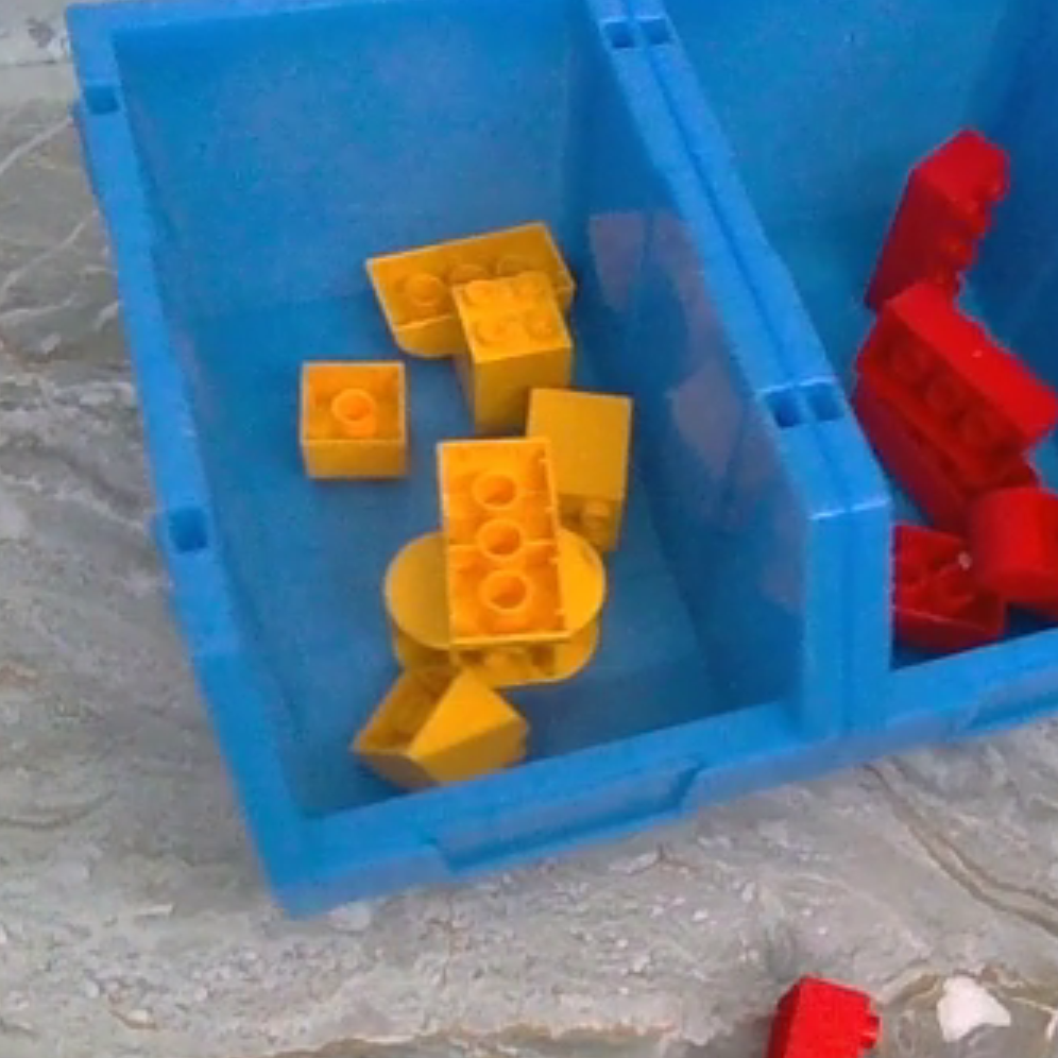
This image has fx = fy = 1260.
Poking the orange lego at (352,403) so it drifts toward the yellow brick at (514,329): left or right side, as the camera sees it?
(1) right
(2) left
2
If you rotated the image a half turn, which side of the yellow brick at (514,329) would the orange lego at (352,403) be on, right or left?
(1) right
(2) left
1
